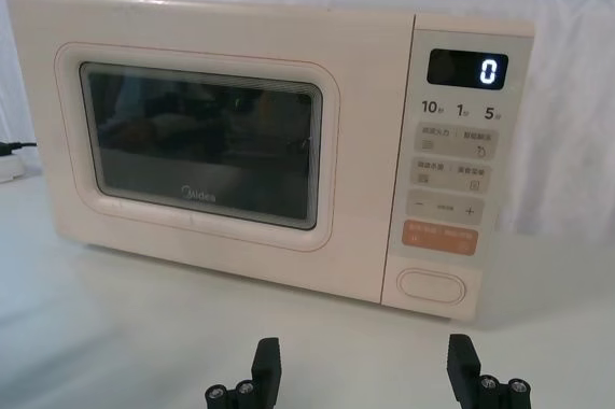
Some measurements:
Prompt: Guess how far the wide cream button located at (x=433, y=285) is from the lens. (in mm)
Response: 357

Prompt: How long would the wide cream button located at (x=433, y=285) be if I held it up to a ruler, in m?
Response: 0.058

